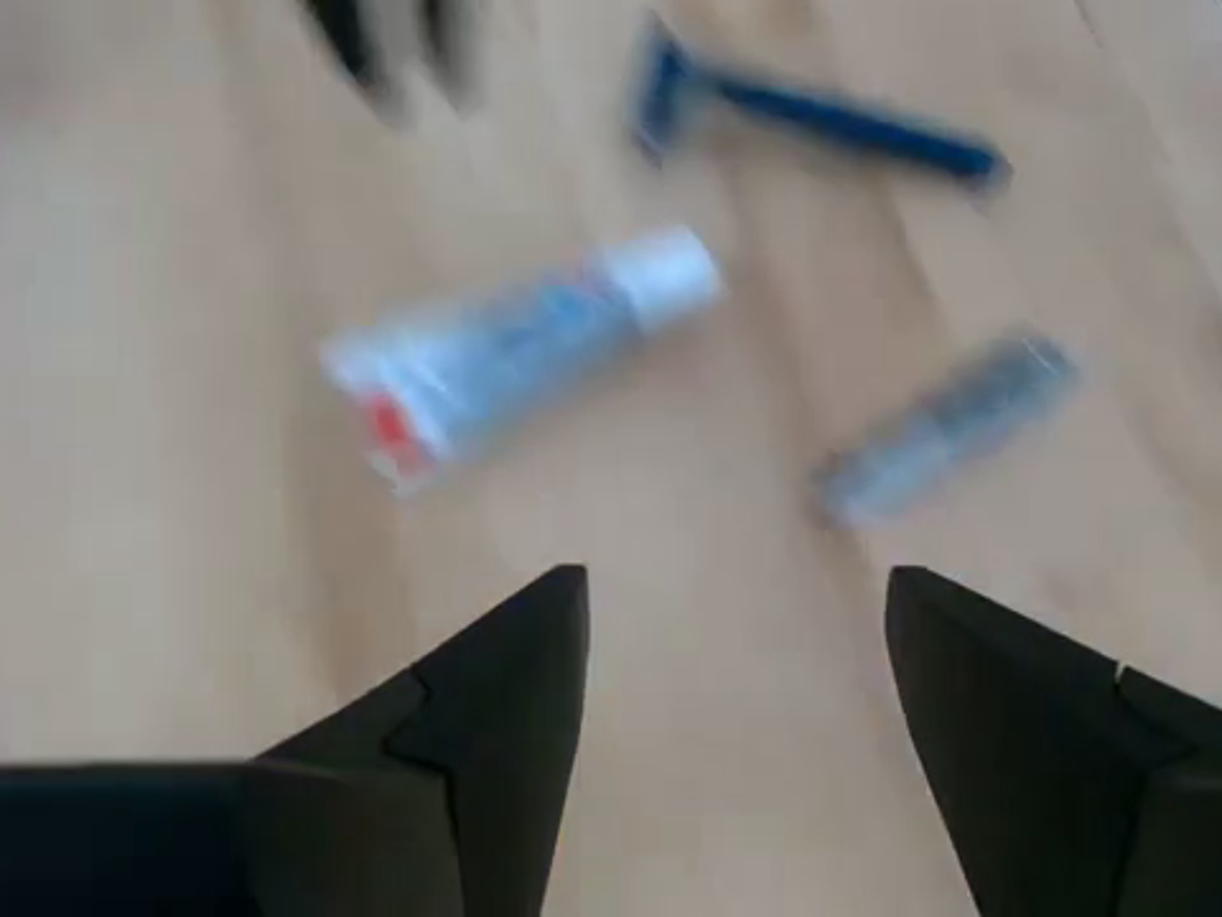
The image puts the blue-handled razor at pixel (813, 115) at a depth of 25.3 cm.
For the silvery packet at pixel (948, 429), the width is 2.3 cm.
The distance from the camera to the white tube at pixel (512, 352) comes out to 20.9 cm.
